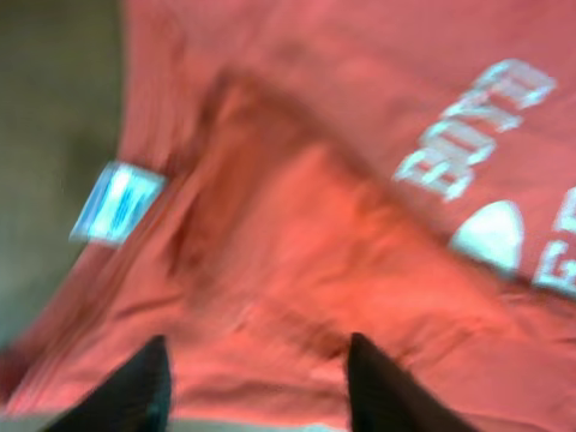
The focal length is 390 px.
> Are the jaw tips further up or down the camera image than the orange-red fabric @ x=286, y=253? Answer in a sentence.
In the camera image, the jaw tips appear further down.
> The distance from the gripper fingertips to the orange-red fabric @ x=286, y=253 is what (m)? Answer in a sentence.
I'd put it at 0.116 m.
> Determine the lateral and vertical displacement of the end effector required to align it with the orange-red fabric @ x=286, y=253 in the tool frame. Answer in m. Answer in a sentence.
Move the gripper 0.014 m right and 0.038 m down.
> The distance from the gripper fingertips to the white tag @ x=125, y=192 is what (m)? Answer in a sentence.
I'd put it at 0.121 m.
